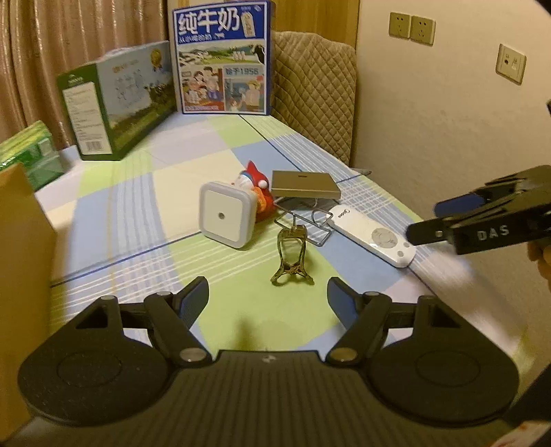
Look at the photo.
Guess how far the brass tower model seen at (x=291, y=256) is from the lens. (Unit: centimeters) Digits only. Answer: 27.1
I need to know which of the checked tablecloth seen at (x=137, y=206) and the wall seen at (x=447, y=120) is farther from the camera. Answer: wall
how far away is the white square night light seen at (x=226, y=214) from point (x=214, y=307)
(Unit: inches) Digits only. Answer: 3.9
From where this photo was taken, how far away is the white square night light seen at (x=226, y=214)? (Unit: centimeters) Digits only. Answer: 27.2
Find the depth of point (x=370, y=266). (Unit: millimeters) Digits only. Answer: 264
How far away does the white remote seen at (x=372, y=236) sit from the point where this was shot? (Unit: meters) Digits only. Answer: 0.277
